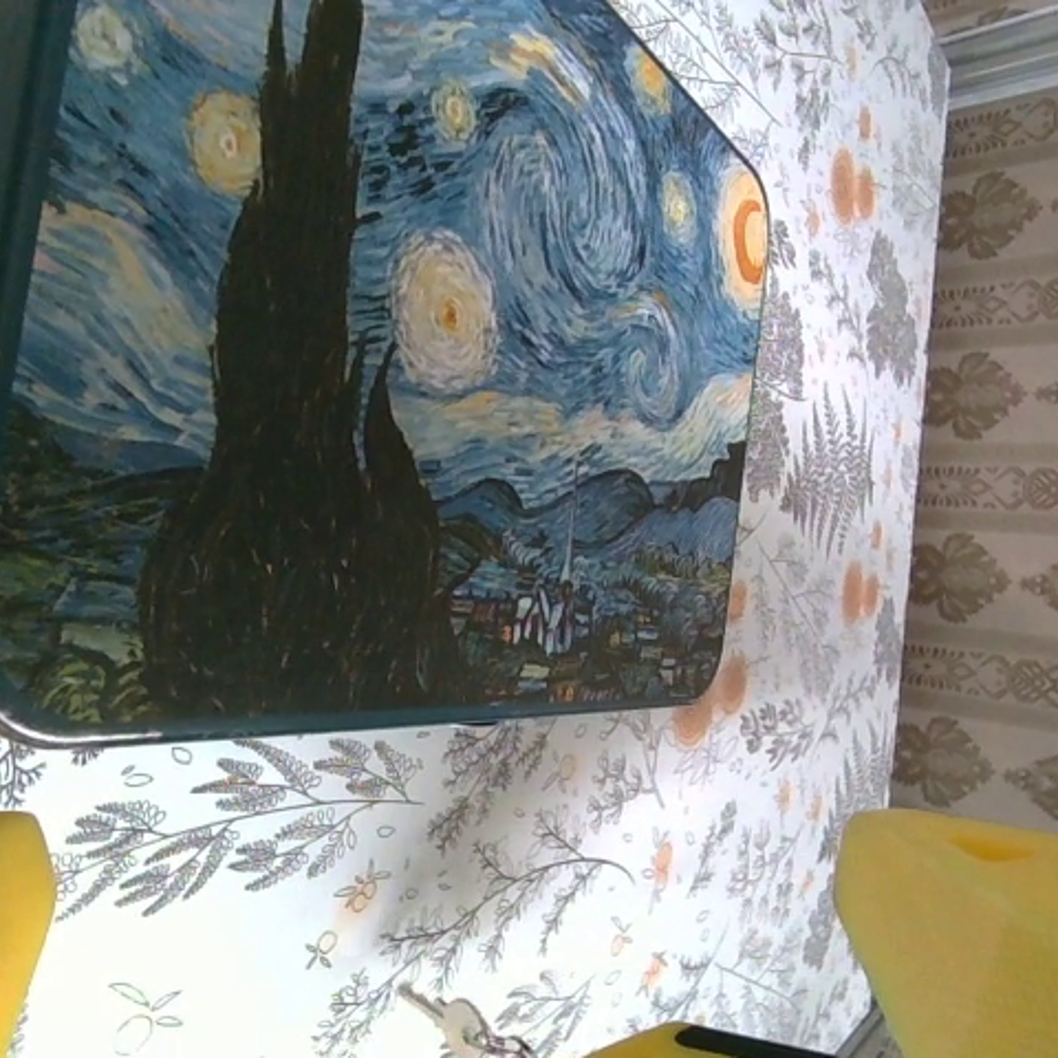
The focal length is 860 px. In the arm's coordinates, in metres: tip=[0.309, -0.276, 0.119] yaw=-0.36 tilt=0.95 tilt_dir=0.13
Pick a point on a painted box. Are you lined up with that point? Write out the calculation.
Painted box: pixel (360, 351)
Where the gripper would land if it went straight down: (305, 787)
Offset right in the picture ≈ 0.010 m
Offset up in the picture ≈ 0.057 m
Picture right, in the arm's axes = (cos(yaw), sin(yaw)) = (cos(-0.36), sin(-0.36)) = (0.936, -0.352)
Picture up, in the arm's axes = (-sin(yaw), cos(yaw)) = (0.352, 0.936)
Move = offset right × picture right + offset up × picture up = 0.010 × (0.936, -0.352) + 0.057 × (0.352, 0.936) = (0.029, 0.050) m
Goal = tip + move = (0.309, -0.276) + (0.029, 0.050) = (0.338, -0.226) m
Distance to move = √(0.029² + 0.050²) = 0.058 m
Lined up (within 0.02 m)? 0.058 ≥ 0.02, so no
